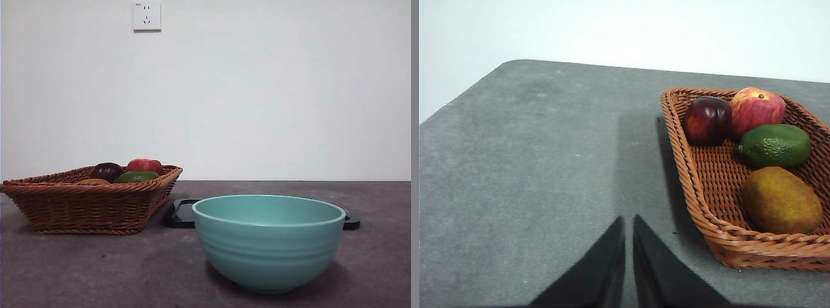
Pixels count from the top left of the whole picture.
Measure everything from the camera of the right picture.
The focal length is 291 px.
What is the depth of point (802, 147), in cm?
32.9
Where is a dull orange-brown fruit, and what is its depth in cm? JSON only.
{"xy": [781, 199], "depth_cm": 24.6}
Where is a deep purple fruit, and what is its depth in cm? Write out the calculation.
Pixel: (709, 120)
Opposite edges: (683, 120), (732, 120)
Span in pixels = 732 - 683 = 49 px
Actual span: about 6.1 cm
Distance = focal length * actual span / span in pixels = 291 * 6.1 / 49 = 36.2 cm
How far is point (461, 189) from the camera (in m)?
0.302
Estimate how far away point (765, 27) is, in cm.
67.0
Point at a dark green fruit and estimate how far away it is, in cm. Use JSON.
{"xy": [775, 145], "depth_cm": 32.8}
